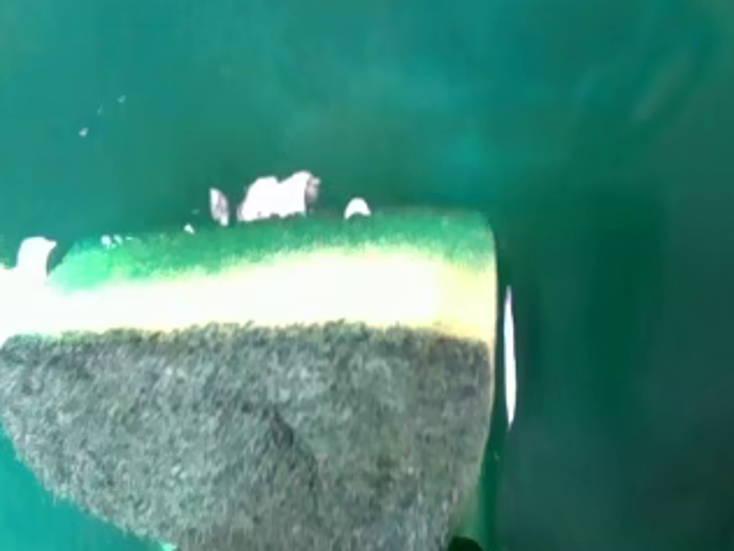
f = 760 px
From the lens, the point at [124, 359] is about 7.4 centimeters away.
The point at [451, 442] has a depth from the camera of 7.4 centimeters.
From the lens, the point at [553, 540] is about 10.4 centimeters away.
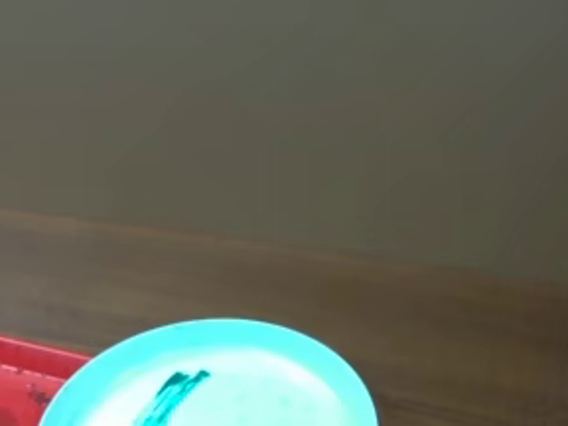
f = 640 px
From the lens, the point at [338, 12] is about 56.3 centimeters away.
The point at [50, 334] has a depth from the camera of 47.0 centimeters.
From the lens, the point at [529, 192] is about 58.2 centimeters away.
